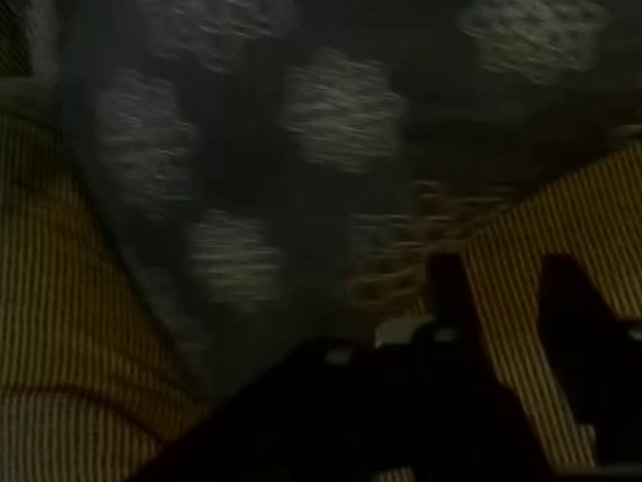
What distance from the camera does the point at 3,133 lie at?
593 millimetres

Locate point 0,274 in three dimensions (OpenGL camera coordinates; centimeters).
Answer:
(-22.1, -2.3, -53.1)

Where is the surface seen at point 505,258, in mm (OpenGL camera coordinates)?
(125, -12, -493)

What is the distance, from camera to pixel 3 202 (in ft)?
1.841

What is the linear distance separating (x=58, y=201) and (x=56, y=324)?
10.8 centimetres

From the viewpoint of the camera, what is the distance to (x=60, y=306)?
1.728 ft

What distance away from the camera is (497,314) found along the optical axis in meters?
0.484

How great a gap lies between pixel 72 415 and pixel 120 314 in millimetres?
86

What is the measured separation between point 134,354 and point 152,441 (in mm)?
68

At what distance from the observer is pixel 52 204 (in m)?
0.574

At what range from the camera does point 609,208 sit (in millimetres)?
492

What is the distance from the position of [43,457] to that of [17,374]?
58 mm

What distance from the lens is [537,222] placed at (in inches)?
19.55

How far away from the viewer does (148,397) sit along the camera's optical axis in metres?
0.505

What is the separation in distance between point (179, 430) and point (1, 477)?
107 millimetres

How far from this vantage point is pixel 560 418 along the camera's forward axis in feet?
1.487

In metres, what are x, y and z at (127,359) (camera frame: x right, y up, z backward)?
(-0.131, -0.081, -0.518)
